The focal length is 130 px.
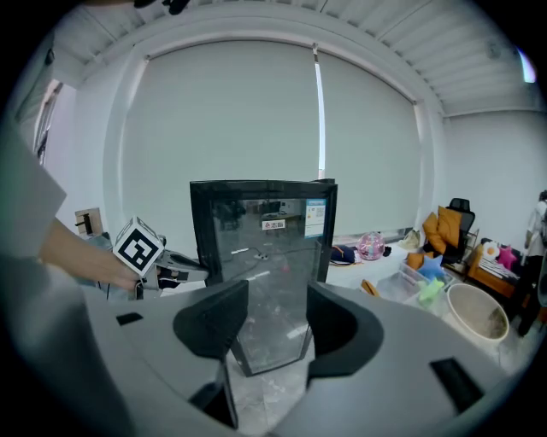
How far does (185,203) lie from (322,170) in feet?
3.743

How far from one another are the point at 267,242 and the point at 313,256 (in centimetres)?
17.1

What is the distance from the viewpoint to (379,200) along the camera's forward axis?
3.807 ft

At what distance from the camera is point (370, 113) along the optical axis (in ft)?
3.044

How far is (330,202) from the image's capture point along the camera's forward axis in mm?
372

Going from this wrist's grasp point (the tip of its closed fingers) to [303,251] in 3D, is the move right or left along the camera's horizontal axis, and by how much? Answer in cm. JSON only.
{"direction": "right", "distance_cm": 9.5}

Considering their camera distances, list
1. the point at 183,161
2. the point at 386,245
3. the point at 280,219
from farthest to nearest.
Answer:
1. the point at 386,245
2. the point at 183,161
3. the point at 280,219

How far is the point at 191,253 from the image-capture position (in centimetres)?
98.5

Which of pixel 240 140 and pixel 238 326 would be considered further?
pixel 240 140

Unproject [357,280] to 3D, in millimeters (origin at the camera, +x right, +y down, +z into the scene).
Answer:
(734, 552, 1000)

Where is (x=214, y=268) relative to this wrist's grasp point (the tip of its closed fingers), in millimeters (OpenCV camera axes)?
(-146, 68, 185)

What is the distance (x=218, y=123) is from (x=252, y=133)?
0.911 feet

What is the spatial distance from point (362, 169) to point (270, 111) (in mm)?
963

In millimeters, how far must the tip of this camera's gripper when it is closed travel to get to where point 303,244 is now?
309

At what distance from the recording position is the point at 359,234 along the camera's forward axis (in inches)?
48.20

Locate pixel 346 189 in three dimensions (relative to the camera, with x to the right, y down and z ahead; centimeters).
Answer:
(62.9, -27.1, 106.8)

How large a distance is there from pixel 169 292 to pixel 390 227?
7.638 feet

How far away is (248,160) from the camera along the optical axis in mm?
896

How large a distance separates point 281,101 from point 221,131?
526mm

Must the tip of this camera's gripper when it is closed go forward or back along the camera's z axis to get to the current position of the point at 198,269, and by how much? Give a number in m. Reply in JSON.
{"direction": "forward", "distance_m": 0.141}

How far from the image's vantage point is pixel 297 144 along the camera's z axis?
0.921 metres

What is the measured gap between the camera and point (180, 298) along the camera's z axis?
0.055m

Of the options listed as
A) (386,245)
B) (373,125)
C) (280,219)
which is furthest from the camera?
(386,245)

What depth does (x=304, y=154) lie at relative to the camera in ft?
3.104

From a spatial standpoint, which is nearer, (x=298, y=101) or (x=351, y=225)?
(x=298, y=101)

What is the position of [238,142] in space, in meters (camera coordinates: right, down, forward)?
(-0.281, -0.571, 0.853)

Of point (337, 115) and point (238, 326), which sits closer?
point (238, 326)
